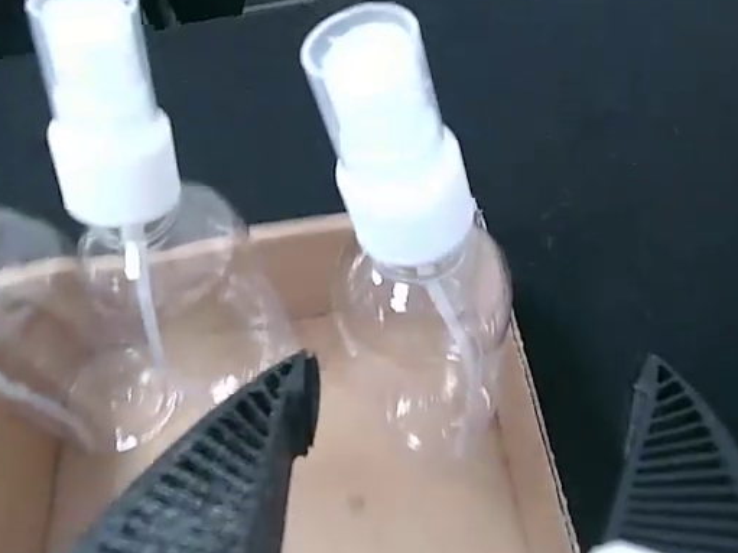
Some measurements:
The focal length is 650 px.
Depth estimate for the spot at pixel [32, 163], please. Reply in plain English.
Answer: The spot at pixel [32, 163] sits about 29.2 centimetres away.
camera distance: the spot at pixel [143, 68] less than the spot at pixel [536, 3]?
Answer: yes
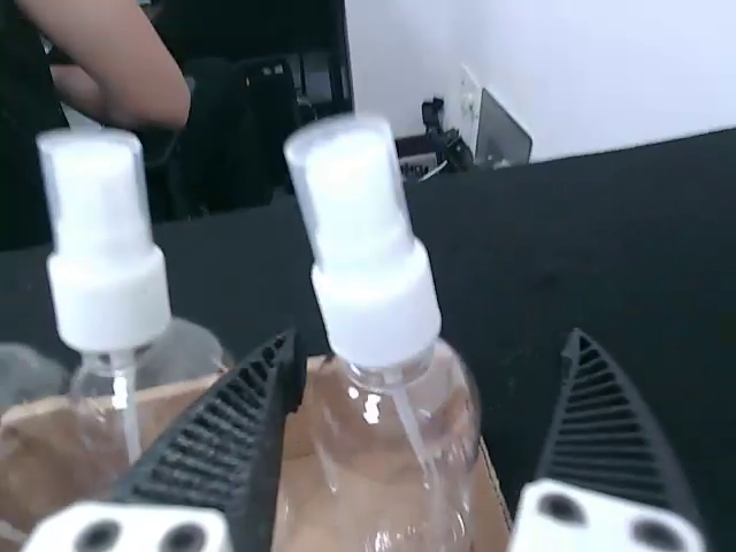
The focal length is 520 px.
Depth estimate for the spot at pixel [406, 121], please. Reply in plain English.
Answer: The spot at pixel [406, 121] sits about 161.4 centimetres away.
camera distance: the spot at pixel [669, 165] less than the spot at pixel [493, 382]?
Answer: no
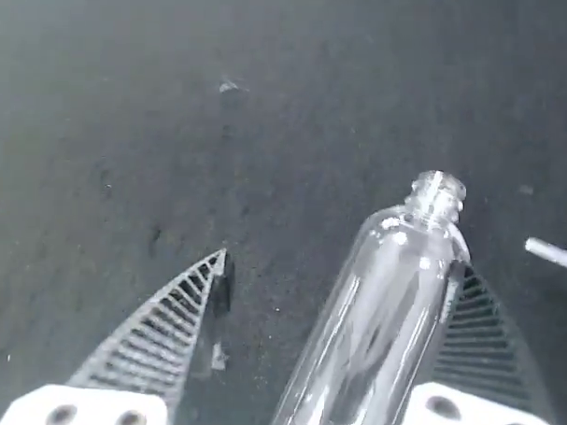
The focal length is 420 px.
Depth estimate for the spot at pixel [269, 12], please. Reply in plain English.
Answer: The spot at pixel [269, 12] sits about 26.1 centimetres away.
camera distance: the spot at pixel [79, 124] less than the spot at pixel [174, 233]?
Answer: no
